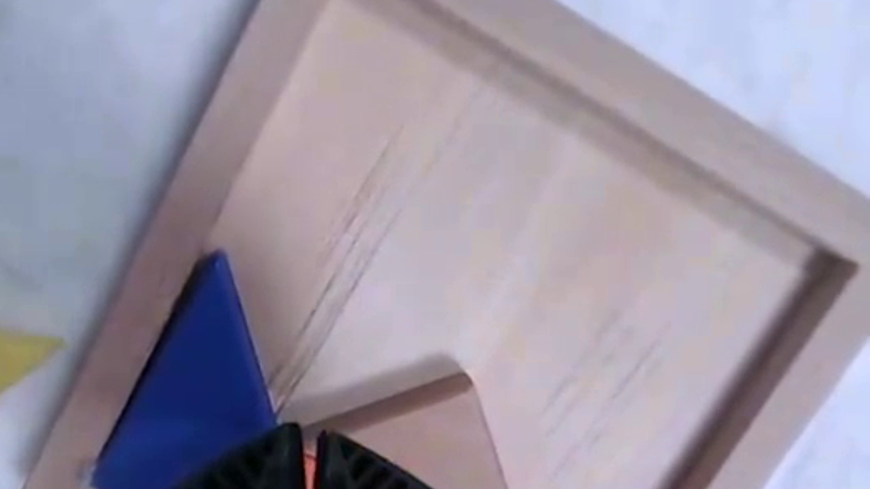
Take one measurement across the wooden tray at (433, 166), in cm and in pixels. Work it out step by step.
Real size ≈ 12.7 cm
Opposite edges: (168, 192), (763, 483)
Size in pixels = √((763 − 168)² + (483 − 192)²) = 662 px
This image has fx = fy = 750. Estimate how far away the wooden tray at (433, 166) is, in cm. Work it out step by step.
Distance = focal length × real size / size in pixels = 750 × 12.7 / 662 = 14.4 cm
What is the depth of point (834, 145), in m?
0.135
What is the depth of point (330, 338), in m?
0.140
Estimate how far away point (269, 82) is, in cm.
12.8
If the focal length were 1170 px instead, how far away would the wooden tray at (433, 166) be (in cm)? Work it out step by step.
Distance = focal length × real size / size in pixels = 1170 × 12.7 / 662 = 22.4 cm
